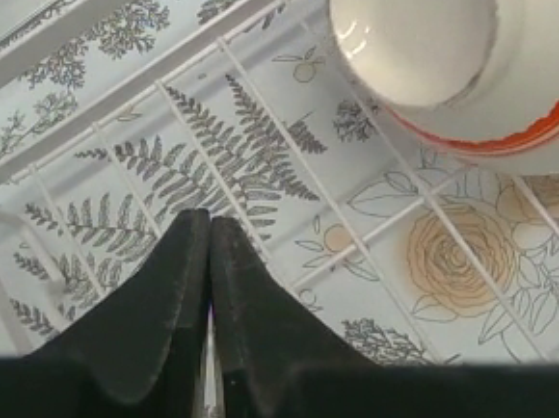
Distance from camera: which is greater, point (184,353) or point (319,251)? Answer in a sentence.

Point (319,251), it's more distant.

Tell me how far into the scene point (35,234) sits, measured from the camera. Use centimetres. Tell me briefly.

Around 29.4 centimeters.

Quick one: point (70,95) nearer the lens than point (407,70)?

no

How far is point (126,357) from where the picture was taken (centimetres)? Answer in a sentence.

The camera is 7.9 centimeters from point (126,357).

